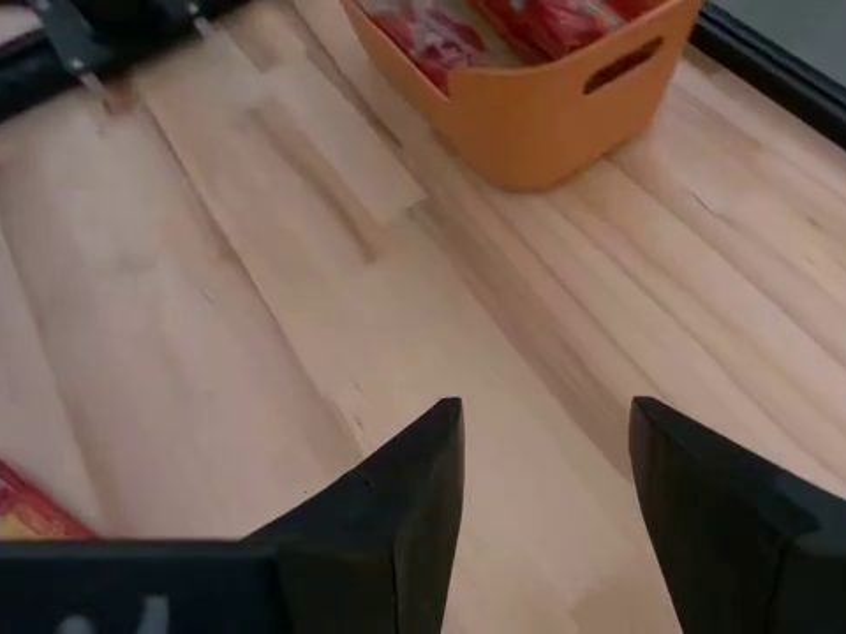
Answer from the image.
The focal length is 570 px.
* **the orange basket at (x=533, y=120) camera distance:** 33.0 centimetres.
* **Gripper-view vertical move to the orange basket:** Up.
